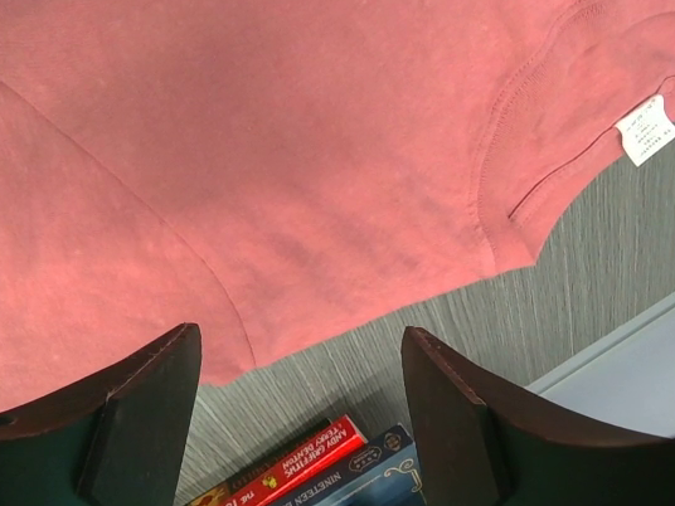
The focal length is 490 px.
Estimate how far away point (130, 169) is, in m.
0.18
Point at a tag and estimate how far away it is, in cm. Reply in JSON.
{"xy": [646, 130], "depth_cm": 25.3}
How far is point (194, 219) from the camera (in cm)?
19.8
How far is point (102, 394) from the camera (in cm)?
8.8
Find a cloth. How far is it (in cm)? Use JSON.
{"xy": [273, 161], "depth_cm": 19.9}
